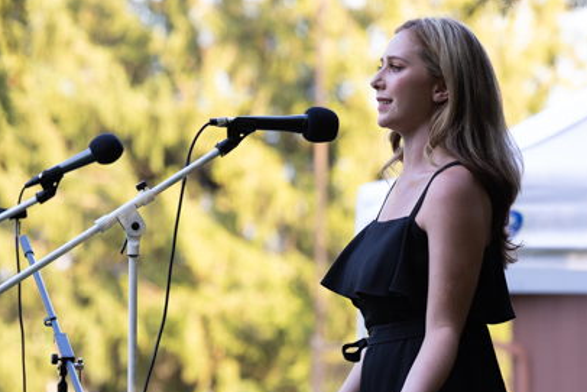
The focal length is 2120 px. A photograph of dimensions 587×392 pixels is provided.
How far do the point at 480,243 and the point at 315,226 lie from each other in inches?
1289

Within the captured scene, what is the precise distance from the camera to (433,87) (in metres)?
4.27

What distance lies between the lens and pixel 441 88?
168 inches

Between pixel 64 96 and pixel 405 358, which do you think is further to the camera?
pixel 64 96

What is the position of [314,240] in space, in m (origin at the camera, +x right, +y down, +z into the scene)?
(0.37, 0.80, 37.87)

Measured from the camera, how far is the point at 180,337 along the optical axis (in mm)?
35545

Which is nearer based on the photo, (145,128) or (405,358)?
(405,358)

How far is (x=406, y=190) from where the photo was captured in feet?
13.9

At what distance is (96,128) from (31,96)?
1929 mm

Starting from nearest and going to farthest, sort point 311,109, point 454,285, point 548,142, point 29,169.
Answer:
1. point 454,285
2. point 311,109
3. point 548,142
4. point 29,169

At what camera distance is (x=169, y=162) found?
37.8 meters

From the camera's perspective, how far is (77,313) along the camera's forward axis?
110 feet

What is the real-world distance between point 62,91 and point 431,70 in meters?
30.5

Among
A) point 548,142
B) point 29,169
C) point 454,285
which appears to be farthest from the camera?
point 29,169

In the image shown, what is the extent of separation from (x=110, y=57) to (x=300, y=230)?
16.0 feet

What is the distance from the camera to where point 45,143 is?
33.8m

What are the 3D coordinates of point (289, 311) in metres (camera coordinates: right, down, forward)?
(-0.06, 1.99, 36.58)

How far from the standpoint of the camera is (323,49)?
37322mm

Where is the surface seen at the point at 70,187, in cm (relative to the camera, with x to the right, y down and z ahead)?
(-357, -14, 3405)

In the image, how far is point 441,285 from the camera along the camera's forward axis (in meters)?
3.90

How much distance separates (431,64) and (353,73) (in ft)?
107

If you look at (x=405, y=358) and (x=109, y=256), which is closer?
(x=405, y=358)

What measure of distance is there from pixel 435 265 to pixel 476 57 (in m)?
0.53
